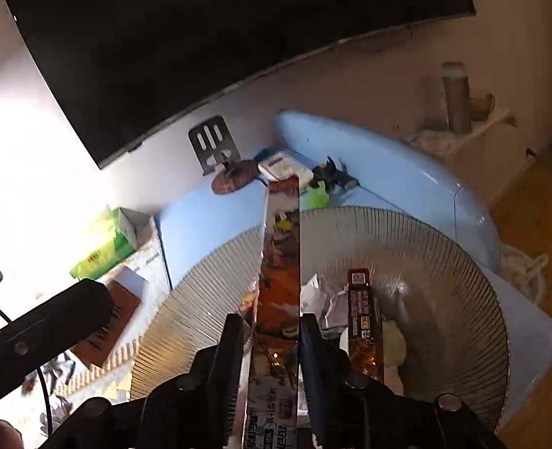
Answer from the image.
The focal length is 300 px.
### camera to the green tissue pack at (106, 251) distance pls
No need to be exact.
around 47 centimeters

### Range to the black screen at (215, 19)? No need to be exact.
around 37 centimeters

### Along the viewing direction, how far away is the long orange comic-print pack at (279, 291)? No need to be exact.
around 12 centimeters

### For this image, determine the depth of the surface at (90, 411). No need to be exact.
around 6 centimeters

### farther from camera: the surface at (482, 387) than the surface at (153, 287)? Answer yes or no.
no

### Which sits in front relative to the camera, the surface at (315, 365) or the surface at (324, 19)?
the surface at (315, 365)

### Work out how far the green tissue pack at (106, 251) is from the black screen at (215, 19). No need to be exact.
around 42 centimeters

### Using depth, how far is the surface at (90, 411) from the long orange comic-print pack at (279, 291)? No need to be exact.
around 8 centimeters

